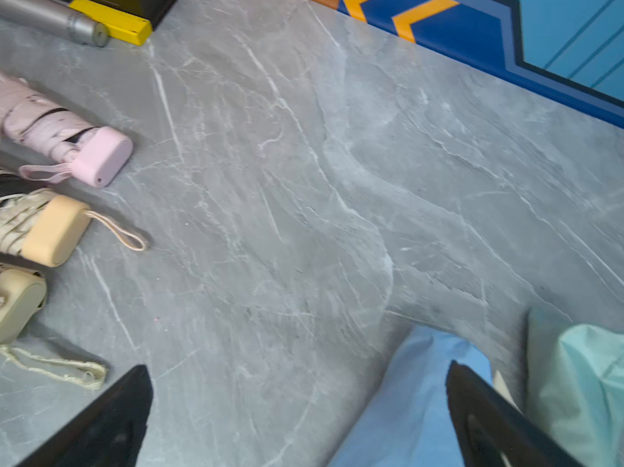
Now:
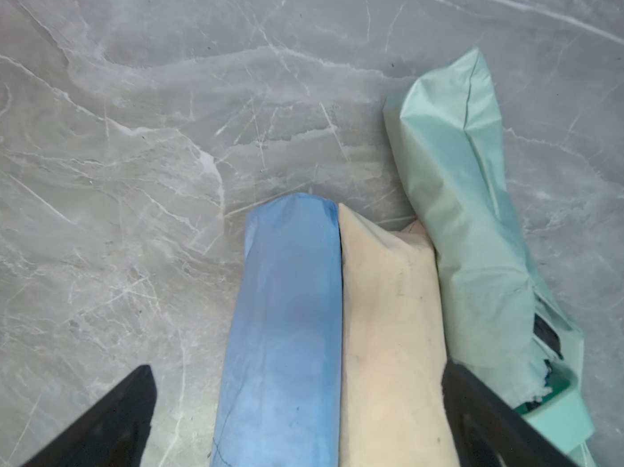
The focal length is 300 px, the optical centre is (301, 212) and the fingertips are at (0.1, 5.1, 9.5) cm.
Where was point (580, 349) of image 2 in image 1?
out of view
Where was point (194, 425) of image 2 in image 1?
[296, 458]
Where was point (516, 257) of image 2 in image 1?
out of view
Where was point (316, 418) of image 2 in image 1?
out of view
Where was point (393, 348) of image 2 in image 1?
out of view
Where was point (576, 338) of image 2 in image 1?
out of view
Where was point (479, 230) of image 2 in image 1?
out of view
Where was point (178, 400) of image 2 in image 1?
[293, 427]
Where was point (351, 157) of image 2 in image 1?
[490, 333]
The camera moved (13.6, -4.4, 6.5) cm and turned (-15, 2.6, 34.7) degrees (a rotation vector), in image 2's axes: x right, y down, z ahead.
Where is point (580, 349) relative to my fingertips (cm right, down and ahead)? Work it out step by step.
Match in image 1: out of view, so can't triangulate
Depth ≈ 17.0 cm
Right of the camera ≈ 15.9 cm
Down from the camera ≈ 7.2 cm
From the fingertips = (right, down, depth) - fingertips = (15.9, 7.2, 17.0) - (0.1, 5.1, 9.5) = (15.8, 2.1, 7.5) cm
If I closed now, would that point be between the fingertips? no
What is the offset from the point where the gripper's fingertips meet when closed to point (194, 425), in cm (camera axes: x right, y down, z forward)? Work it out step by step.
Match in image 1: (296, 458)
Lens distortion: small
Without the rotation = (296, 458) rotated by (15, -2.6, -34.7) degrees = (384, 321)
Shift in x = 384 - 194 = 190 px
Pixels from centre = 384 - 301 = 83 px
Depth = (focal length * move right - pixels from centre * move ahead) / shift = (300 * 13.6 - 83 * 6.5) / 190 = (4080 - 539.5) / 190 = 3540.5 / 190 = 18.6 cm
Right of the camera ≈ -6.6 cm
Down from the camera ≈ 12.4 cm
From the fingertips = (right, down, depth) - fingertips = (-6.6, 12.4, 18.6) - (0.1, 5.1, 9.5) = (-6.7, 7.3, 9.1) cm
If I closed now, would that point be between the fingertips? no
